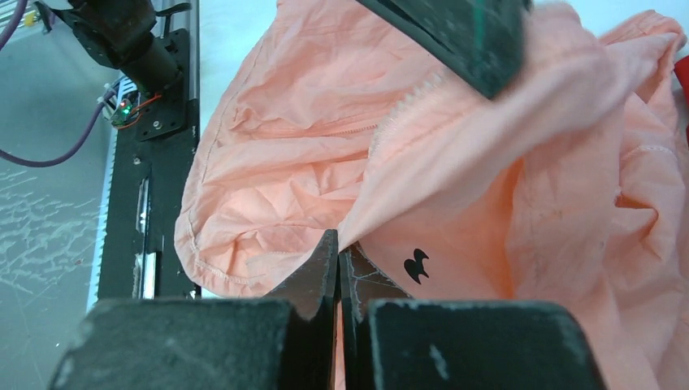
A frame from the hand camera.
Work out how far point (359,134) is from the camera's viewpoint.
35.2 cm
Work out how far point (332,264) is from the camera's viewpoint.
10.3 cm
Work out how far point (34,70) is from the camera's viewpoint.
59.0 cm
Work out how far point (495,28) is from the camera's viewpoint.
9.1 cm
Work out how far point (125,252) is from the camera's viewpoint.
38.6 cm
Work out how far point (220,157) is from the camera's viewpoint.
40.5 cm
